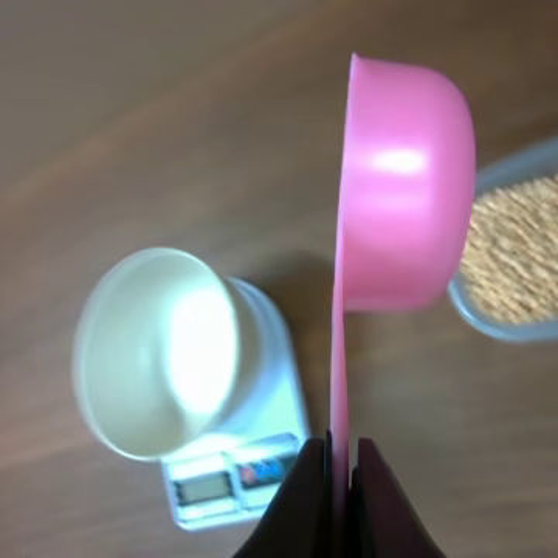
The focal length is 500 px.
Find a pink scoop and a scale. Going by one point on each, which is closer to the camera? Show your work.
Pink scoop: at (406, 172), depth ~ 10.5 cm
Scale: at (228, 470), depth ~ 44.5 cm
Depths: 10.5 < 44.5
Closer to the camera: pink scoop
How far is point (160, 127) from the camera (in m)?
0.594
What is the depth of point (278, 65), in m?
0.536
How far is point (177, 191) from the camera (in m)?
0.562
